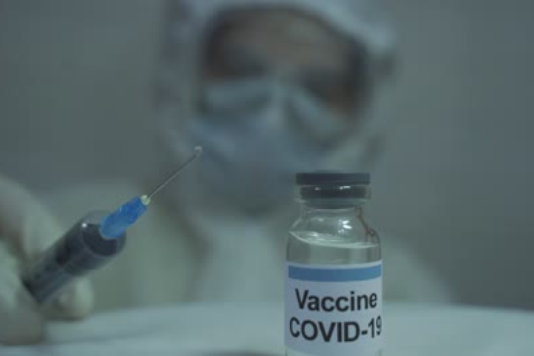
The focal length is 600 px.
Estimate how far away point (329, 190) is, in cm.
16.3
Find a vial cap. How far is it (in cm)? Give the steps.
Location: (333, 178)
Edge pixels: (297, 178), (370, 178)
Apparent span = 370 - 297 = 73 px
Physical span ≈ 2.0 cm
Distance from the camera = focal length * physical span / apparent span = 600 * 2.0 / 73 = 16.4 cm
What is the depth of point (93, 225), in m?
0.18
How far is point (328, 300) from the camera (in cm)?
16.1
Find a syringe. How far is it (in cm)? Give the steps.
Location: (89, 243)
Edge pixels: (28, 290), (201, 153)
Apparent span = sqrt((201 - 28)^2 + (290 - 153)^2) = 221 px
Physical span ≈ 6.8 cm
Distance from the camera = focal length * physical span / apparent span = 600 * 6.8 / 221 = 18.5 cm
